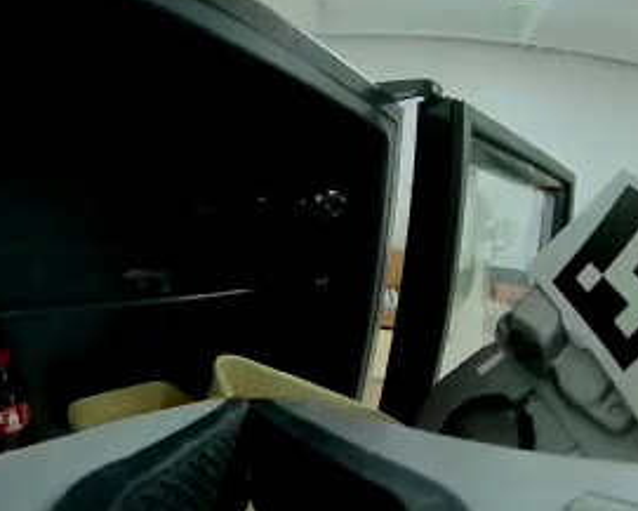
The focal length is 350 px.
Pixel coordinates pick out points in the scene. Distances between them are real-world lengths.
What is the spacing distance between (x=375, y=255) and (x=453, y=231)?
7.1 centimetres

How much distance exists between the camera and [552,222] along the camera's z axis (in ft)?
1.76

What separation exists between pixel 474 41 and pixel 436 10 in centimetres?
43.0

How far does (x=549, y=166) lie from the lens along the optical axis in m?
0.45

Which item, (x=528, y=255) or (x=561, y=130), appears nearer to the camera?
(x=528, y=255)

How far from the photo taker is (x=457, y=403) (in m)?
0.18

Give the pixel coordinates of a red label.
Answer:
(5, 417)

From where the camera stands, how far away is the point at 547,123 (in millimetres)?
2832

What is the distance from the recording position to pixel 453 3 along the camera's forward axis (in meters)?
2.55

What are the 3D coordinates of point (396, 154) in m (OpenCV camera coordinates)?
(0.076, -0.095, 0.334)

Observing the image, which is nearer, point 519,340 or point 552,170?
point 519,340

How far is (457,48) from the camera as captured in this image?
284.2 centimetres

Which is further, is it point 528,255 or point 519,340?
point 528,255

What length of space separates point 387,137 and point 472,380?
0.22 m

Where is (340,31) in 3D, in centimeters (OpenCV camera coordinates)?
(26.1, -198.3, 287.6)

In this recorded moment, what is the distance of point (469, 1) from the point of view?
2.48m

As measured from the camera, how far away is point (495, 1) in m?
2.41

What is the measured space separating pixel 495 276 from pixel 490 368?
30.8 centimetres
